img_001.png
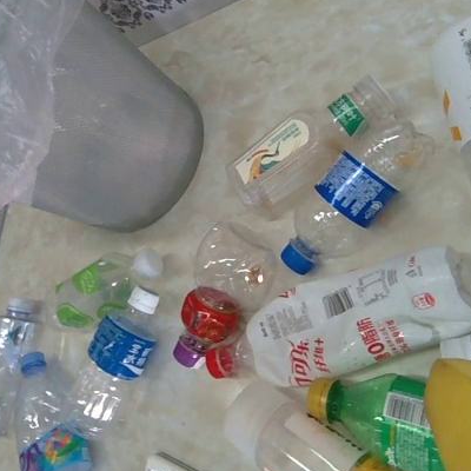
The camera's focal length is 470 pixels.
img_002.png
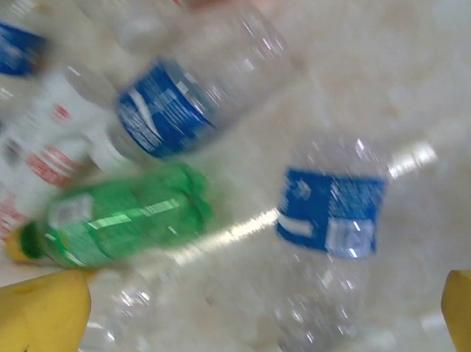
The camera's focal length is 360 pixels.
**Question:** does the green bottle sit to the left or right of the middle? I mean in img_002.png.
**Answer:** Left.

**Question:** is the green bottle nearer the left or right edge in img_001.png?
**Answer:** Right.

